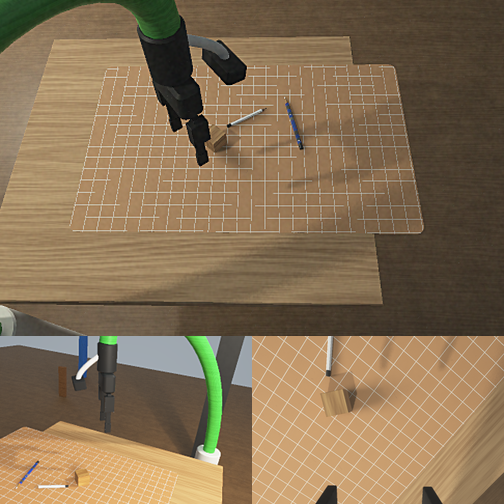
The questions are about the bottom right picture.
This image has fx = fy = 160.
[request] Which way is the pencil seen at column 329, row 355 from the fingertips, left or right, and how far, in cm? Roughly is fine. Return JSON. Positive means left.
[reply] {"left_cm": 8}
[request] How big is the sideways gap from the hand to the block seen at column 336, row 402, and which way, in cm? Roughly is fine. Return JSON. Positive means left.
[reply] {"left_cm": 7}
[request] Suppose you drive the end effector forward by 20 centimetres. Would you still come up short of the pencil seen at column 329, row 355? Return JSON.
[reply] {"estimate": false}
